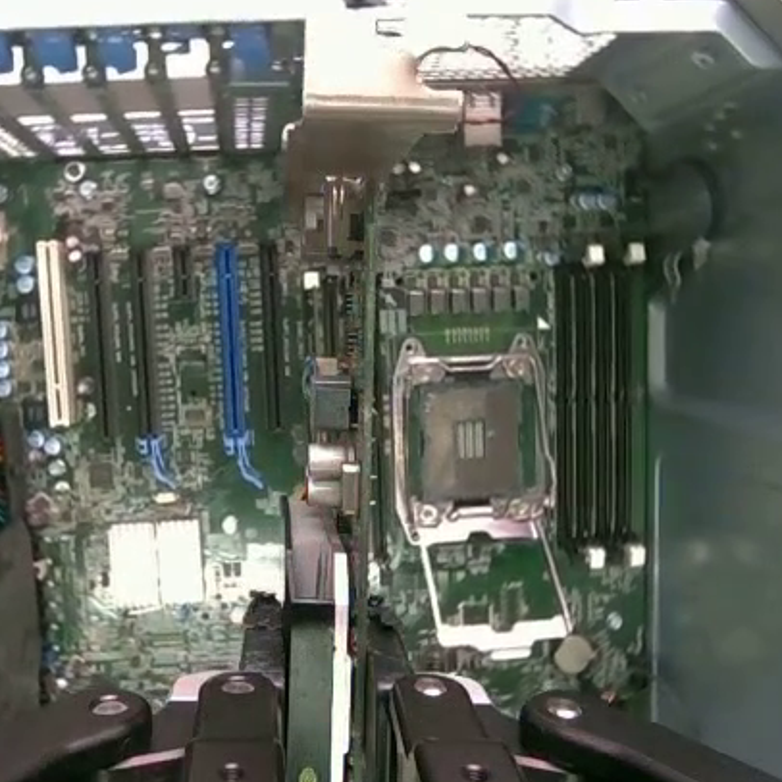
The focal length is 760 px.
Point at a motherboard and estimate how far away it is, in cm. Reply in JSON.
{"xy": [176, 339], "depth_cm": 36.5}
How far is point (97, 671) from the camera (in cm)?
37.9
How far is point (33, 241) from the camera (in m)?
0.357
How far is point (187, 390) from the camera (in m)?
0.367
